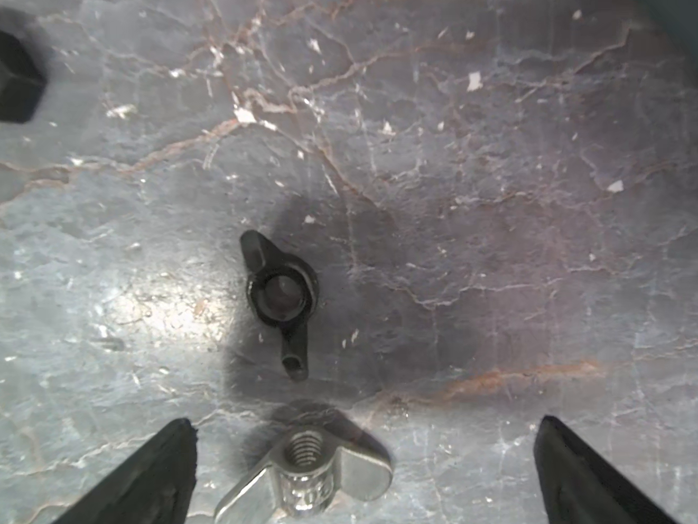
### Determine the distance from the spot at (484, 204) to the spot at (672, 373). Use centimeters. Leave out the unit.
8.9

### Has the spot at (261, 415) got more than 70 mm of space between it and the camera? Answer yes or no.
yes

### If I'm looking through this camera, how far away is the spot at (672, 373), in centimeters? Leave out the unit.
11.8

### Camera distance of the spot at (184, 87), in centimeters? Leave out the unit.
9.6

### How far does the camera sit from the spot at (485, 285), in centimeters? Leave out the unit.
11.0

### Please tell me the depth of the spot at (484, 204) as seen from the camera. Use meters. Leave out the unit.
0.104

